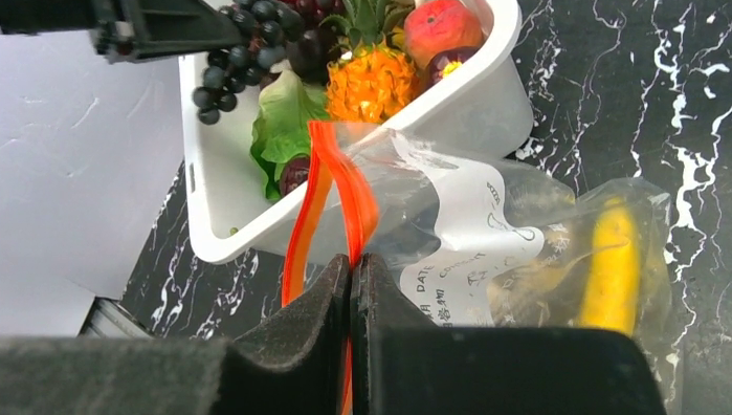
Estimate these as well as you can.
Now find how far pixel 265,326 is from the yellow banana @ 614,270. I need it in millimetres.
292 millimetres
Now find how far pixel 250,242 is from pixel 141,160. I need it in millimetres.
502 millimetres
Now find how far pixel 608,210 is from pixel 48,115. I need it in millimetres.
721 millimetres
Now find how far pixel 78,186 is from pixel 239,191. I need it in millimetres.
396 millimetres
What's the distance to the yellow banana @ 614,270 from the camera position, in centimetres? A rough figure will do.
31 centimetres
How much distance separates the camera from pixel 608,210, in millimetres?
339 millimetres
